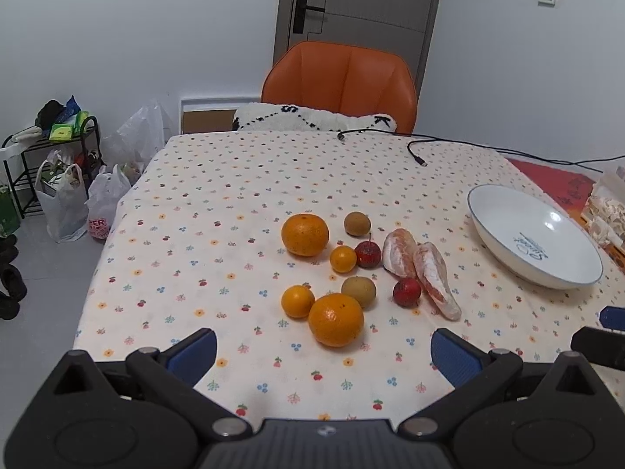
(1) If the large orange at (x=305, y=232) slid into the red fruit at (x=407, y=290), which way would the red fruit at (x=407, y=290) get knocked from the camera's view, right or left?
Solution: Right
(2) Swiping on a touchscreen showing this image from the red fruit at (x=407, y=290) straight over to the large orange at (x=305, y=232), would the swipe go left or right?
Solution: Left
(3) If you covered the right half of this photo with your hand, would most of the white plate at (x=534, y=239) still be visible?
Solution: No
(4) In normalised coordinates running from -1 at the left edge to +1 at the right edge, is the white plate at (x=534, y=239)'s horizontal coordinate positive or negative?
Solution: Positive
